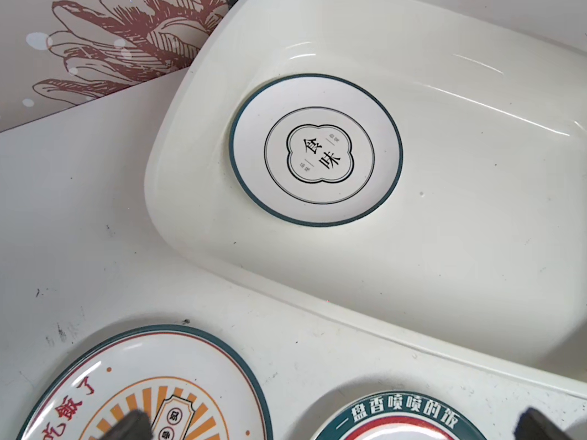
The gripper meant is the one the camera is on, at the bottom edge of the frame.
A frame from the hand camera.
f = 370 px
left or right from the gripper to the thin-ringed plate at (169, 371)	Left.
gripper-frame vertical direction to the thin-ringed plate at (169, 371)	Down.
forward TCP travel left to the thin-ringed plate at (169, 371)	6 in.
